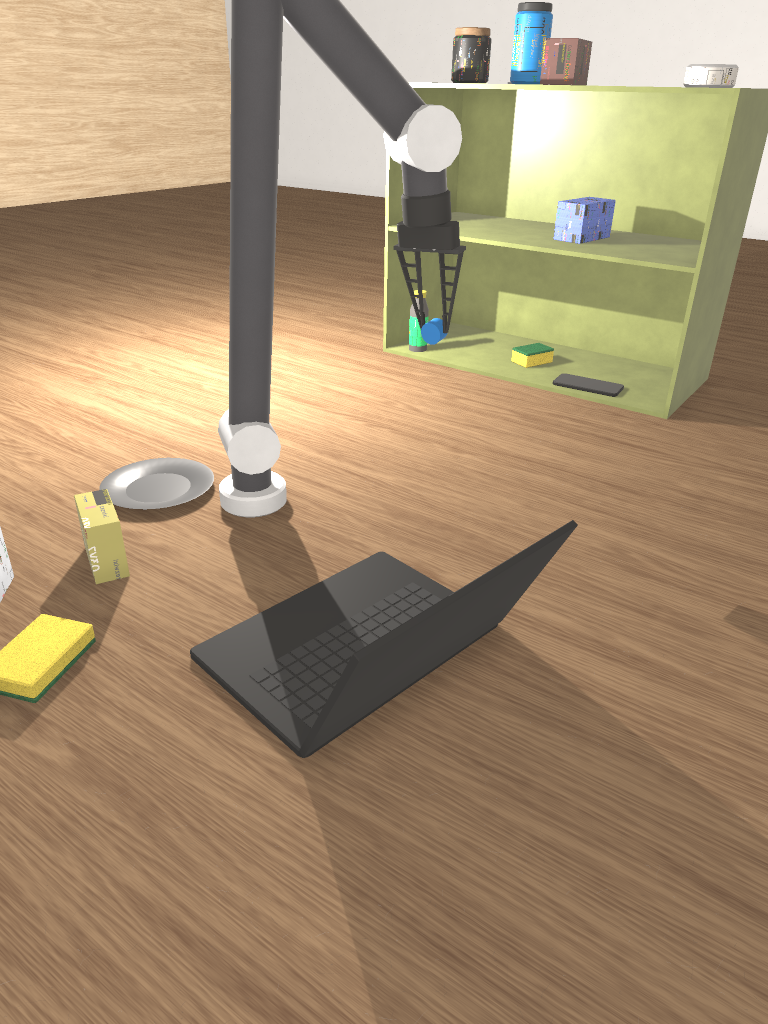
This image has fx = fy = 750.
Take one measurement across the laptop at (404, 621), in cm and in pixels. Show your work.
Real size: about 39.1 cm
Edges: (243, 705), (566, 538)
Apparent size = sqrt((566 - 243)^2 + (705 - 538)^2) = 364 px
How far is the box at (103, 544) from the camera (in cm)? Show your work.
Real size: about 12.8 cm
Edges: (92, 492), (112, 580)
Apparent size = sqrt((112 - 92)^2 + (580 - 492)^2) = 90 px
Depth = focal length * real size / apparent size = 750 * 12.8 / 90 = 106.7 cm
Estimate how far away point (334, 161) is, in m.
4.537
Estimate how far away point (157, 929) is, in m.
0.596
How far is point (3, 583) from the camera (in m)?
0.974
